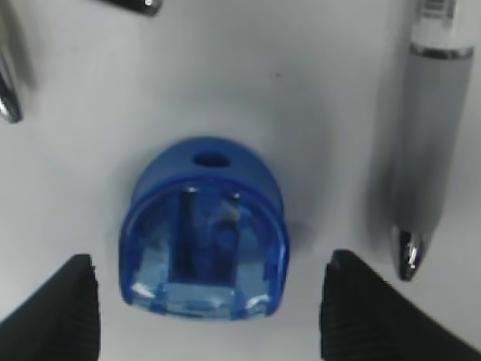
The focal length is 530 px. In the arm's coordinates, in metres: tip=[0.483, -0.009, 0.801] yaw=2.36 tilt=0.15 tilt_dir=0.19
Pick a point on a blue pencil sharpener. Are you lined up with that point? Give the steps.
Blue pencil sharpener: pixel (204, 242)
Spot straight below the gripper: (207, 267)
Error right in the image ≈ 0.001 m
Error up in the image ≈ 0.011 m
Image right, in the arm's axes = (cos(yaw), sin(yaw)) = (cos(2.36), sin(2.36)) = (-0.710, 0.704)
Image up, in the arm's axes = (-sin(yaw), cos(yaw)) = (-0.704, -0.710)
Move = error right × image right + error up × image up = 0.001 × (-0.710, 0.704) + 0.011 × (-0.704, -0.710) = (-0.008, -0.007) m
New position = tip + move = (0.483, -0.009) + (-0.008, -0.007) = (0.475, -0.016) m
Distance to move = √((-0.008)² + (-0.007)²) = 0.011 m
Lined up (within 0.02 m)? 0.011 < 0.02, so yes
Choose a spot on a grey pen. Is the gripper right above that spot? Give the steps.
Grey pen: pixel (442, 46)
Spot straight below the gripper: (207, 267)
Error right in the image ≈ 0.043 m
Error up in the image ≈ 0.051 m
Image right, in the arm's axes = (cos(yaw), sin(yaw)) = (cos(2.36), sin(2.36)) = (-0.710, 0.704)
Image up, in the arm's axes = (-sin(yaw), cos(yaw)) = (-0.704, -0.710)
Move = error right × image right + error up × image up = 0.043 × (-0.710, 0.704) + 0.051 × (-0.704, -0.710) = (-0.066, -0.006) m
New position = tip + move = (0.483, -0.009) + (-0.066, -0.006) = (0.417, -0.015) m
Distance to move = √((-0.066)² + (-0.006)²) = 0.066 m
Lined up (within 0.02 m)? 0.066 ≥ 0.02, so no
